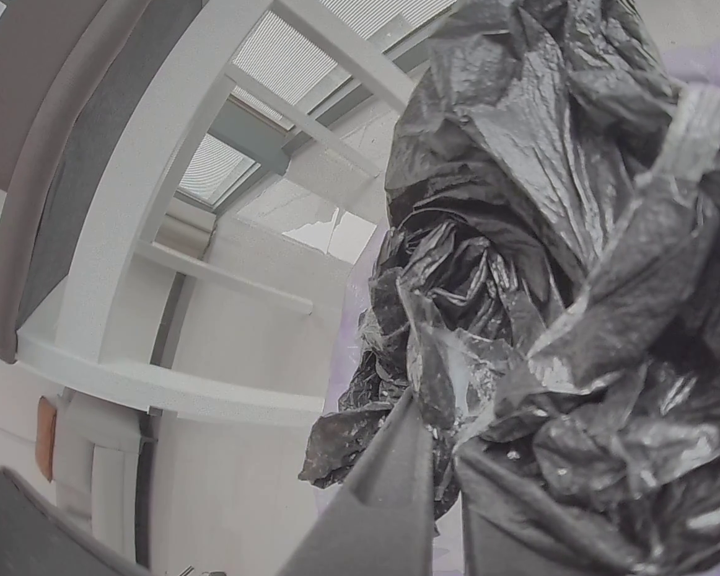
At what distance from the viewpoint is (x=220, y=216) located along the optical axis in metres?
2.08

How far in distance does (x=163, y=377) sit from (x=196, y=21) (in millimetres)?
270

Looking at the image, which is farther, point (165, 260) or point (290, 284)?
point (290, 284)

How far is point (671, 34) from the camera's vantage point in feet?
0.64

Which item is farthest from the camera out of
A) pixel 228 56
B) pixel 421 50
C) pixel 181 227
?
pixel 181 227

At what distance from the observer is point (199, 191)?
210.3 cm

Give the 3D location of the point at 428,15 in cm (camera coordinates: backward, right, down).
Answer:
(-59.9, 13.6, -66.3)

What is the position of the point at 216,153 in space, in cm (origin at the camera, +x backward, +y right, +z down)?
(-156.3, -77.5, -65.4)

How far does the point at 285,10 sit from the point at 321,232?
0.61m

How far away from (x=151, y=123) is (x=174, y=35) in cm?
6.2

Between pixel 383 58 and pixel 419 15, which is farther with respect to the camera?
pixel 419 15

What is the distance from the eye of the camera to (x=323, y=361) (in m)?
0.64

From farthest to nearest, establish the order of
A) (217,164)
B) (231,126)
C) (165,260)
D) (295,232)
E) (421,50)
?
(217,164) > (231,126) > (295,232) > (421,50) > (165,260)

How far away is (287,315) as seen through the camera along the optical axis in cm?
82.5

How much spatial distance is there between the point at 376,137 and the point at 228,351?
0.87m

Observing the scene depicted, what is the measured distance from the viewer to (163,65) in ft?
0.56

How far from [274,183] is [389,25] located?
2.646 feet

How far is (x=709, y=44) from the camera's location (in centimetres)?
15.6

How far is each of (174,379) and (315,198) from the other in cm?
70.4

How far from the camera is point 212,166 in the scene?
66.83 inches

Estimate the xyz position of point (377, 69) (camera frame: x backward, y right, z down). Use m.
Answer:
(-0.233, 0.007, -0.182)

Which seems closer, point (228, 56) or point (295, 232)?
point (228, 56)

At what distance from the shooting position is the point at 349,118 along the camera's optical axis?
919mm
